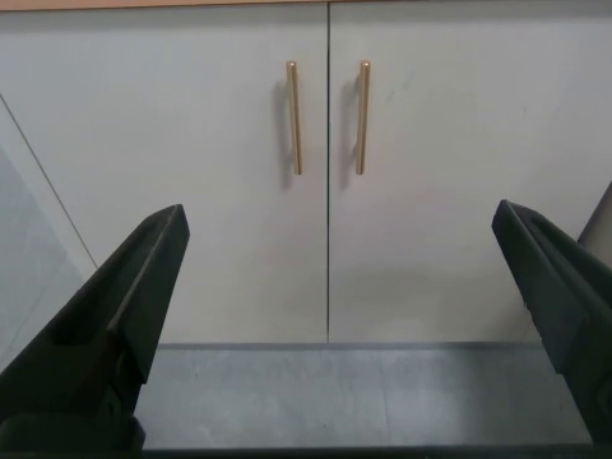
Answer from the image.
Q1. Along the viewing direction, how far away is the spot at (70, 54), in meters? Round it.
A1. Roughly 0.46 m.

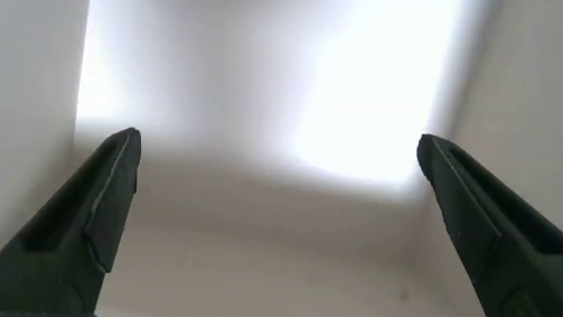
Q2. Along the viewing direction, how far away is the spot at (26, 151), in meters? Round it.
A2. Roughly 0.23 m.

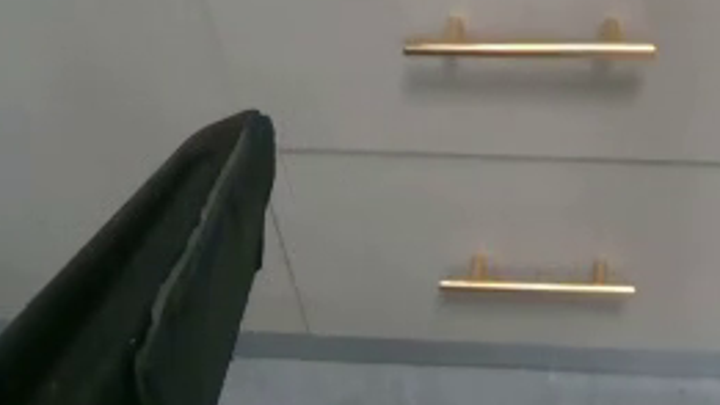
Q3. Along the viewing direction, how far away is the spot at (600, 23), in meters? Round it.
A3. Roughly 0.49 m.

